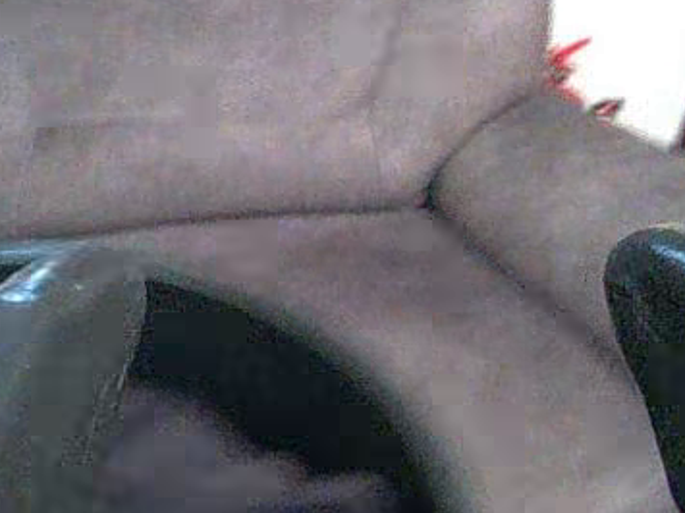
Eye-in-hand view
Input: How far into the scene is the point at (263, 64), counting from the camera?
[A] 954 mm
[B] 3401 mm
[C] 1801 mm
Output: A
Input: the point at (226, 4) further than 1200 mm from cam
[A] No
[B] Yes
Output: A
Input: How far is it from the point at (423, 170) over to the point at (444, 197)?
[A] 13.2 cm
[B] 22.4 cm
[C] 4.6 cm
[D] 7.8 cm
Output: C
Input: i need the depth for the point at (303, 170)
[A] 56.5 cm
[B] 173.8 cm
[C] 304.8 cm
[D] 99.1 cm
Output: D
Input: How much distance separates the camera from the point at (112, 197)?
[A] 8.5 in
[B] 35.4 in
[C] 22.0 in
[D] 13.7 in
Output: B
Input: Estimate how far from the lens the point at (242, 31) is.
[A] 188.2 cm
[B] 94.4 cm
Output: B
